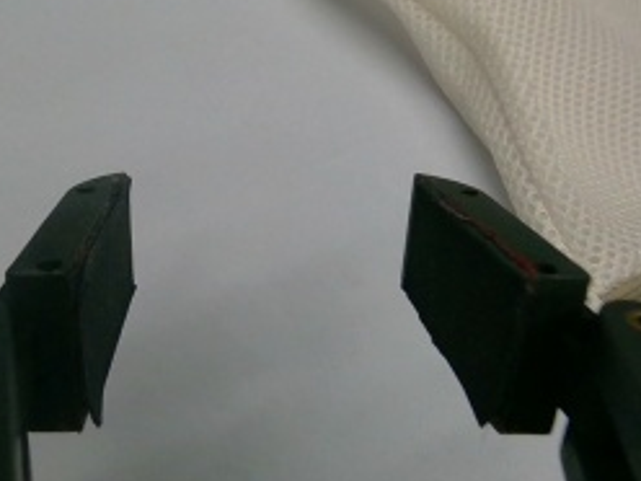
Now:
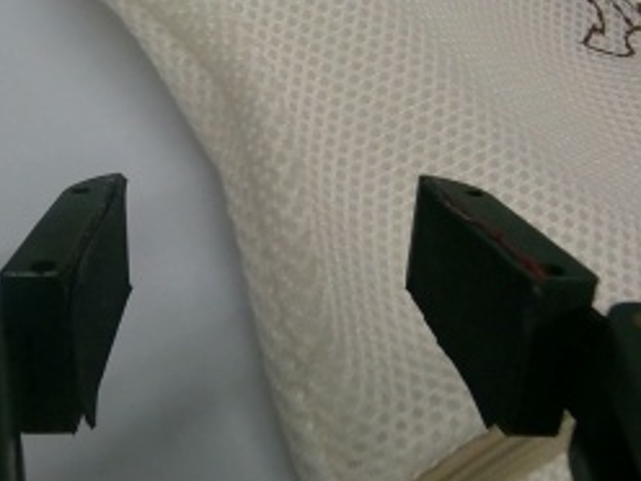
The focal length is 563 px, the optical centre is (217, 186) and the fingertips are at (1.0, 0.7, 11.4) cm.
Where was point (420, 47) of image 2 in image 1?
[597, 37]
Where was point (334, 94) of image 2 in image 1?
[549, 62]
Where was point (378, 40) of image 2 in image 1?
[568, 29]
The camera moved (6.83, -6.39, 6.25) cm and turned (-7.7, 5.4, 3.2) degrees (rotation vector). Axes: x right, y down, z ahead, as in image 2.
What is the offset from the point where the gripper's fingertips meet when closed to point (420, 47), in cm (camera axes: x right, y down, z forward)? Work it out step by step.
Match in image 1: (597, 37)
Lens distortion: small
Corrected for the turn = (597, 37) rotated by (7.7, -5.4, -3.2) degrees = (529, -56)
Parallax in x = 529 − 420 = 109 px
Pixels from centre = 529 − 217 = 312 px
Depth = (focal length × move right − pixels from centre × move ahead) ÷ parallax = (563 × 6.83 − 312 × 6.25) ÷ 109 = (3845.29 − 1950) ÷ 109 = 1895.29 ÷ 109 = 17.4 cm
Right of the camera = (x − centre x) × depth ÷ focal length = (420 − 217) × 17.4 ÷ 563 = 6.3 cm
Down from the camera = (y − centre y) × depth ÷ focal length = (47 − 186) × 17.4 ÷ 563 = -4.3 cm
From the fingertips = (right, down, depth) − fingertips = (6.3, -4.3, 17.4) − (1.0, 0.7, 11.4) = (5.3, -5.0, 6.0) cm
If I closed now, would that point be between the fingertips? no
